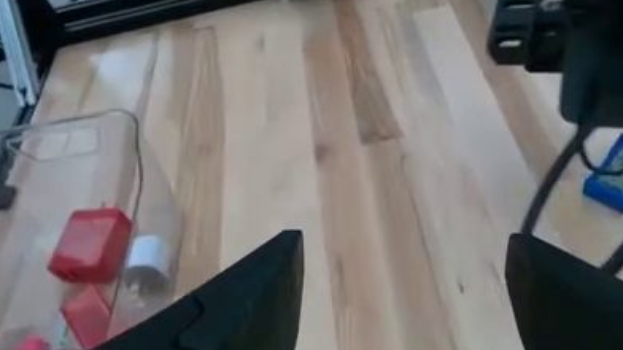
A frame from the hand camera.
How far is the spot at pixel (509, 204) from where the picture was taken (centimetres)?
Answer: 39.4 cm
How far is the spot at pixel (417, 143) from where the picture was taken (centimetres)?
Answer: 45.6 cm
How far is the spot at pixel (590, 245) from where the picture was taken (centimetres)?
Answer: 35.6 cm
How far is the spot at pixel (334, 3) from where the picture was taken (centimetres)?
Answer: 62.7 cm
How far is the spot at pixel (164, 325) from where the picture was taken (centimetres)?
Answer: 6.8 cm
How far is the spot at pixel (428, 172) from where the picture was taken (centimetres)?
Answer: 43.3 cm
